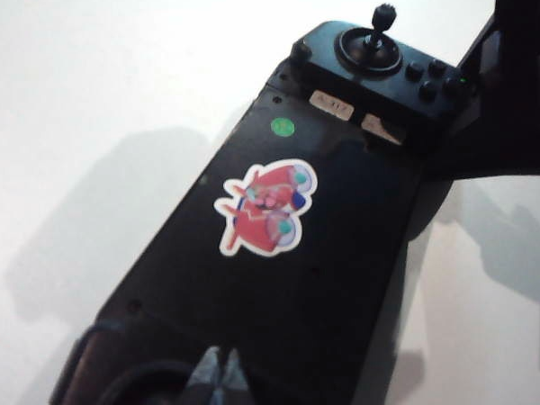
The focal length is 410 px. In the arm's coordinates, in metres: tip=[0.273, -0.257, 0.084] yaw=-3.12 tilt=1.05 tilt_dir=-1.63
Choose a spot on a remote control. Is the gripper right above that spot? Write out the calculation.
Remote control: at (318, 258)
Spot straight below the gripper: (209, 395)
Error right in the image: about 0.033 m
Error up in the image: about 0.041 m
Image right, in the arm's axes = (cos(yaw), sin(yaw)) = (cos(-3.12), sin(-3.12)) = (-1.000, -0.022)
Image up, in the arm's axes = (-sin(yaw), cos(yaw)) = (0.022, -1.000)
Move = error right * image right + error up * image up = 0.033 * (-1.000, -0.022) + 0.041 * (0.022, -1.000) = (-0.032, -0.042) m
Target = tip + move = (0.273, -0.257) + (-0.032, -0.042) = (0.241, -0.299) m
Distance to move = sqrt((-0.032)^2 + (-0.042)^2) = 0.053 m
Lined up (within 0.02 m)? 0.053 >= 0.02, so no
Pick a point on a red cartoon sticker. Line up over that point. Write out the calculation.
Red cartoon sticker: at (265, 208)
Spot straight below the gripper: (209, 395)
Error right in the image: about 0.014 m
Error up in the image: about 0.060 m
Image right, in the arm's axes = (cos(yaw), sin(yaw)) = (cos(-3.12), sin(-3.12)) = (-1.000, -0.022)
Image up, in the arm's axes = (-sin(yaw), cos(yaw)) = (0.022, -1.000)
Move = error right * image right + error up * image up = 0.014 * (-1.000, -0.022) + 0.060 * (0.022, -1.000) = (-0.013, -0.060) m
Target = tip + move = (0.273, -0.257) + (-0.013, -0.060) = (0.260, -0.317) m
Distance to move = sqrt((-0.013)^2 + (-0.060)^2) = 0.061 m
Already lined up (within 0.02 m)? 0.061 >= 0.02, so no
